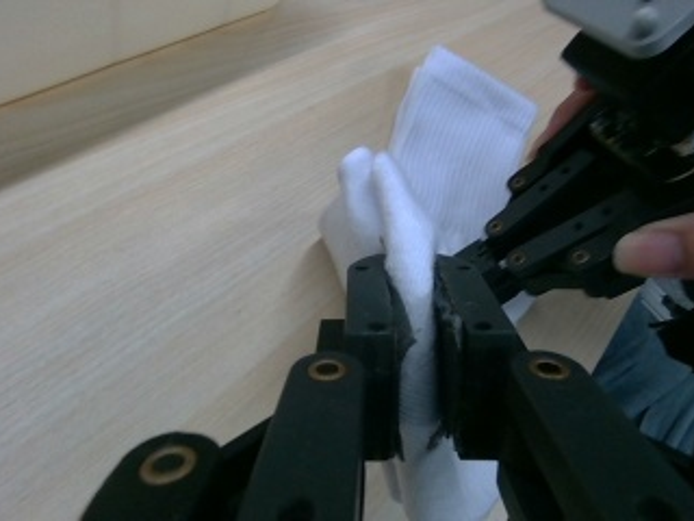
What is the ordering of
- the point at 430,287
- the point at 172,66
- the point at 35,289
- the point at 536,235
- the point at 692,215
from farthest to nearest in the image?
the point at 172,66
the point at 536,235
the point at 35,289
the point at 692,215
the point at 430,287

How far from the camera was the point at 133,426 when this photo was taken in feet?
0.492

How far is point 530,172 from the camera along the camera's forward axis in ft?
0.606

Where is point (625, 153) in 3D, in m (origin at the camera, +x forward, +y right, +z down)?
(0.155, 0.095, -0.037)

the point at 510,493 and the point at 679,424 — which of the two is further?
the point at 679,424

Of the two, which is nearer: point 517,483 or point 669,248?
point 517,483

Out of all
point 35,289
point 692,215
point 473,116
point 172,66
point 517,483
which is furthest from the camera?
point 473,116

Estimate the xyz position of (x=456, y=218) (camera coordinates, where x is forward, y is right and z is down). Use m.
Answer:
(0.229, 0.054, -0.021)

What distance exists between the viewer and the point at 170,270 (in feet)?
0.574

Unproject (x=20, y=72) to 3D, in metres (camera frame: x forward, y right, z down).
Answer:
(0.166, -0.112, -0.065)

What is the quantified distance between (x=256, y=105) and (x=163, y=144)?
49mm

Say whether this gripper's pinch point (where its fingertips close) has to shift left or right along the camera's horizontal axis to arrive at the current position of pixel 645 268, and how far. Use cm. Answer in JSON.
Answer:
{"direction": "right", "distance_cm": 7.6}

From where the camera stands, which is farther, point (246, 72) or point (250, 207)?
point (246, 72)

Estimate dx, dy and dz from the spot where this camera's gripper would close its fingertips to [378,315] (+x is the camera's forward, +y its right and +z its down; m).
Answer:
(-0.032, -0.010, 0.002)

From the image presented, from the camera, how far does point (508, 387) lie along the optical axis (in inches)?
2.71

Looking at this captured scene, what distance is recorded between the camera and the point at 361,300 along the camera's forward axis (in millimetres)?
86

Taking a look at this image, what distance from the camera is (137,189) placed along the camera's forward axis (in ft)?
0.603

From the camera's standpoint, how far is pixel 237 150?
20.7 centimetres

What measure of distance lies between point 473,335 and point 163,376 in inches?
4.75

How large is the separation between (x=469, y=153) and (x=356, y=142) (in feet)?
0.201

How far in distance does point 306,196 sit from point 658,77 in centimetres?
13.6

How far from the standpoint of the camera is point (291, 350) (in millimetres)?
178

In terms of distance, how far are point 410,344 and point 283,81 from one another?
18.4 cm

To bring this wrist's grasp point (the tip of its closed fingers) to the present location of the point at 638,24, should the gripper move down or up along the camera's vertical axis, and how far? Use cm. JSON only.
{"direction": "up", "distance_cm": 6.7}

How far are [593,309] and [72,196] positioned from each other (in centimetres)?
24.7

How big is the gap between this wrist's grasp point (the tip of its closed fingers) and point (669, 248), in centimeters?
8.5

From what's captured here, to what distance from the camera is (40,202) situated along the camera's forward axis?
169mm
